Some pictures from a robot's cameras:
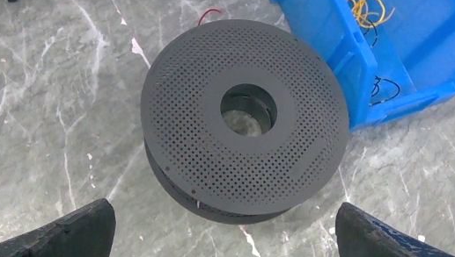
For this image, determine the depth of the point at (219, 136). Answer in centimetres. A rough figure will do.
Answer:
35
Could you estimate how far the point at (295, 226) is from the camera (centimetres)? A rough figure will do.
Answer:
39
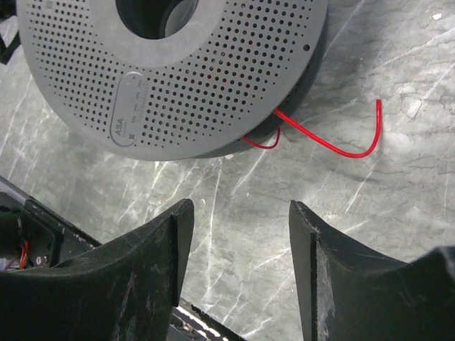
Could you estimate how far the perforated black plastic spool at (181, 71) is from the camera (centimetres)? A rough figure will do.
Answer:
18
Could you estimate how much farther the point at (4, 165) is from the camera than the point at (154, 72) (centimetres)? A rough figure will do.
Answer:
35
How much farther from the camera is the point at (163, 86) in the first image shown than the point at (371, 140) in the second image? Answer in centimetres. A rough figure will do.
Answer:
16
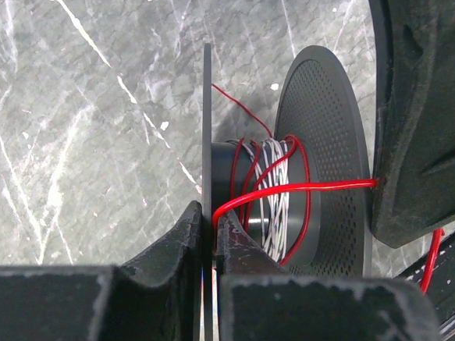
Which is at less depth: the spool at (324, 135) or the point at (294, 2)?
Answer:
spool at (324, 135)
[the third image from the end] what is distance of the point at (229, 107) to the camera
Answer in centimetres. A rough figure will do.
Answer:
41
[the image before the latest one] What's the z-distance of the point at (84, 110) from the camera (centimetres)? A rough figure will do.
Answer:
20
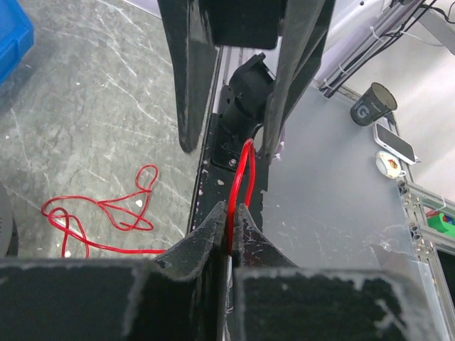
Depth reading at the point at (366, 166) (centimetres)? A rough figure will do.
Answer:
72
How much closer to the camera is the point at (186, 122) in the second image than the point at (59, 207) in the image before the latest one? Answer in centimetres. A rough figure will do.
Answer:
13
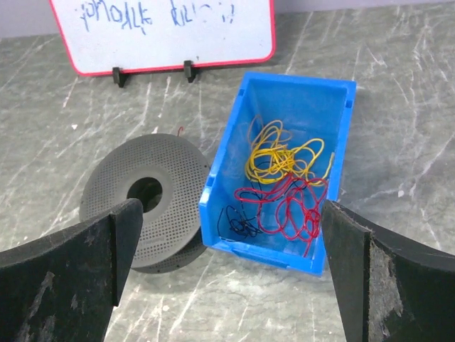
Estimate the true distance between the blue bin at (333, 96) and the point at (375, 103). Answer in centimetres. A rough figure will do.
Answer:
13
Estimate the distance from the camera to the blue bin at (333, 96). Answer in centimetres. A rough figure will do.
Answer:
41
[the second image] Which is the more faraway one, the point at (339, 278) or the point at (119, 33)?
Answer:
point at (119, 33)
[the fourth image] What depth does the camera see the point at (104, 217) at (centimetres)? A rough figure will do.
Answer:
40
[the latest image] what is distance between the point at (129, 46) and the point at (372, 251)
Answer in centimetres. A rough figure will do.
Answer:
61
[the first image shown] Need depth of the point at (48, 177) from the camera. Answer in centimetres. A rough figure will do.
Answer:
37
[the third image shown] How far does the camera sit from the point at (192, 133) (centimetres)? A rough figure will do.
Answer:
32
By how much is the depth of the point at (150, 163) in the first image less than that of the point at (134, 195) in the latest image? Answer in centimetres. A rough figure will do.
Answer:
8
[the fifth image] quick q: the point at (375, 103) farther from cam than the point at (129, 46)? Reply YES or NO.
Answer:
NO
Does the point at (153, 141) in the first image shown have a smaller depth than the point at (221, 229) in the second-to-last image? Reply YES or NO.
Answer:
NO
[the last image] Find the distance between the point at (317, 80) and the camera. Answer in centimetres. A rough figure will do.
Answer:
40
